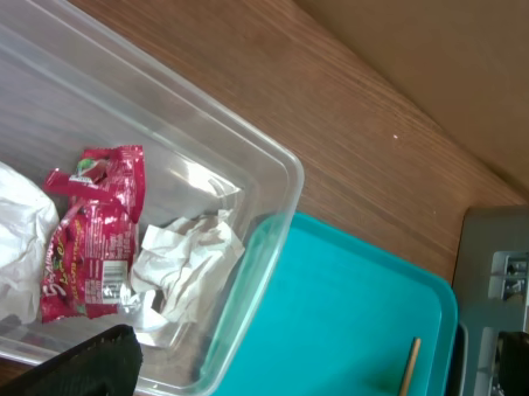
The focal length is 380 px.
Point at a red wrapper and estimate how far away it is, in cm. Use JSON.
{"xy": [92, 249], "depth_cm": 28.6}
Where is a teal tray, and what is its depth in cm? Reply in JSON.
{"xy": [352, 301], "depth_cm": 42.7}
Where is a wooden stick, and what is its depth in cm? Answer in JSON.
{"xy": [417, 340], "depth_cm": 46.7}
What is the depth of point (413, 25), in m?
0.408
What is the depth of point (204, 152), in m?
0.351
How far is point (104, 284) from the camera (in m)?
0.288
